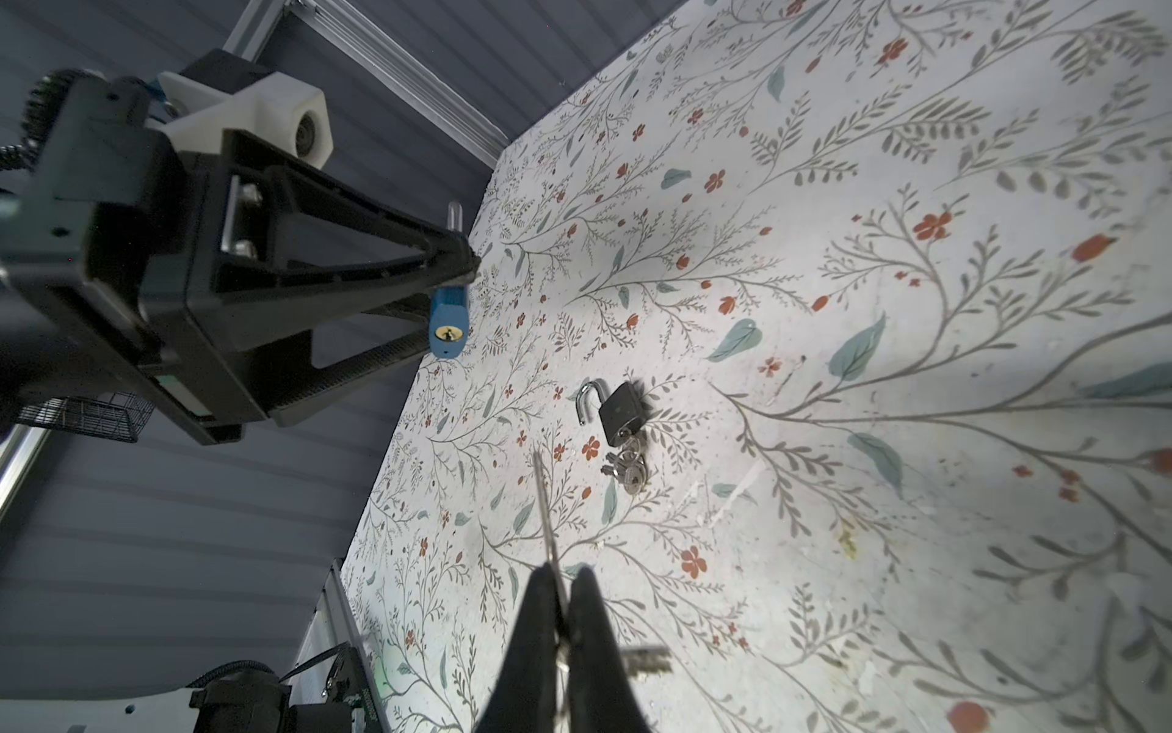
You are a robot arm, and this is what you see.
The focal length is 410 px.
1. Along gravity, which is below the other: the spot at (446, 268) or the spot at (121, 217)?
The spot at (446, 268) is lower.
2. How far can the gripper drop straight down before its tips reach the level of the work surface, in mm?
The drop is 131 millimeters.
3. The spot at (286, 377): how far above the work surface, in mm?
Its height is 190 millimeters.
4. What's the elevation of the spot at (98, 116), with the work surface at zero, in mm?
Its height is 253 millimeters.
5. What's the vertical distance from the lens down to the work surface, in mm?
It's 201 millimeters up.
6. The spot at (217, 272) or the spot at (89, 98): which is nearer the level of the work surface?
The spot at (217, 272) is lower.
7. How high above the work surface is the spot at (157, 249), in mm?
Its height is 230 millimeters.
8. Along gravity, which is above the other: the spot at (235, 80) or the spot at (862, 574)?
The spot at (235, 80) is higher.
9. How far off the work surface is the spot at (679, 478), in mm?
It's 0 millimeters up.
